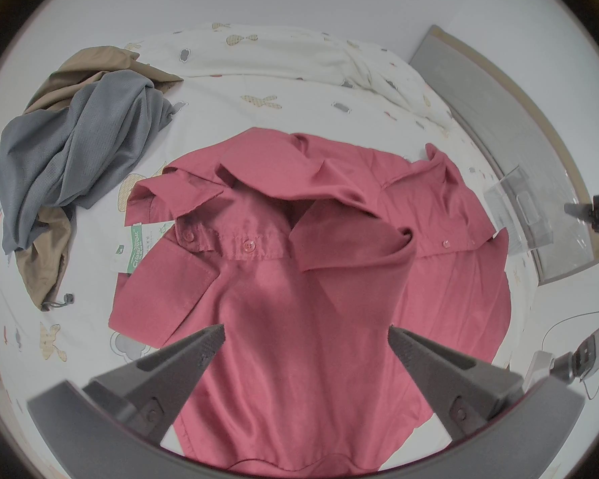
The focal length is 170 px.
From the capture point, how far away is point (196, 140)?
0.692ft

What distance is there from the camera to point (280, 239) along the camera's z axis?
0.578ft

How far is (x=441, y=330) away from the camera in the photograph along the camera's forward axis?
17.3 centimetres

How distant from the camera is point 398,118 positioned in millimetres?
372

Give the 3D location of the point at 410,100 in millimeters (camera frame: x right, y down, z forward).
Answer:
(334, -426, 384)

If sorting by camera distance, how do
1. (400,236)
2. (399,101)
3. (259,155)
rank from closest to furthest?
(400,236) < (259,155) < (399,101)

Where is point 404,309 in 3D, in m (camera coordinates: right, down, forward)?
(0.122, 0.080, 0.173)

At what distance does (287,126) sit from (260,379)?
1.090 ft

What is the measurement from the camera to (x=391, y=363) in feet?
0.462

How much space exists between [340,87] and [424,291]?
512mm

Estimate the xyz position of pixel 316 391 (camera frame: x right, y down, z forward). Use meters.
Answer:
(0.015, 0.137, 0.125)

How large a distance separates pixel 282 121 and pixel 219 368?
13.34 inches

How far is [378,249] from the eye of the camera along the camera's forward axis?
82 millimetres

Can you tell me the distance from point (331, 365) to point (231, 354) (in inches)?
3.65

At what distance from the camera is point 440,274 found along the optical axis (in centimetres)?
19.8

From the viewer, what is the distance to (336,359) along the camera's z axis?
145 millimetres

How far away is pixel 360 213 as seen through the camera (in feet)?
0.291

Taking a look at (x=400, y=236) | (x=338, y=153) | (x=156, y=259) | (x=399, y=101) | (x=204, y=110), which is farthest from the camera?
(x=399, y=101)

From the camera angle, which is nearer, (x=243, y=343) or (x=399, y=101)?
(x=243, y=343)

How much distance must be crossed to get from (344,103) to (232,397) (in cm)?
52.4

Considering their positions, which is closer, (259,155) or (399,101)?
(259,155)

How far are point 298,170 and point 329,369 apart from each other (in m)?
0.180

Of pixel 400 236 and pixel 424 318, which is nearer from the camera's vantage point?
pixel 400 236
